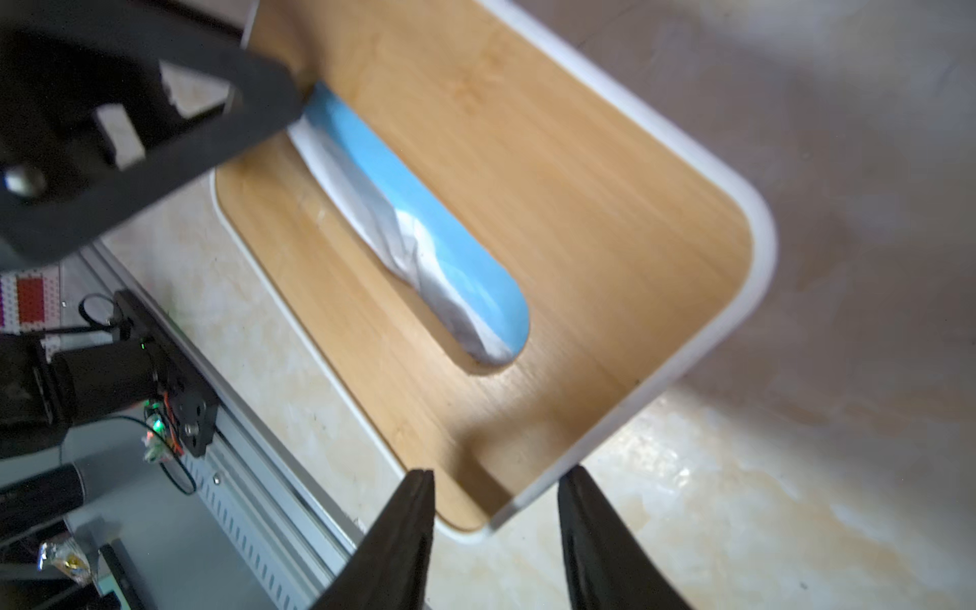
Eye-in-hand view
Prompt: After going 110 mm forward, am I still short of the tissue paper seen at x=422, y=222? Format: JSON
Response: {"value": false}

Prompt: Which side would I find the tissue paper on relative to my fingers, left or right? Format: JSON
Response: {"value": "left"}

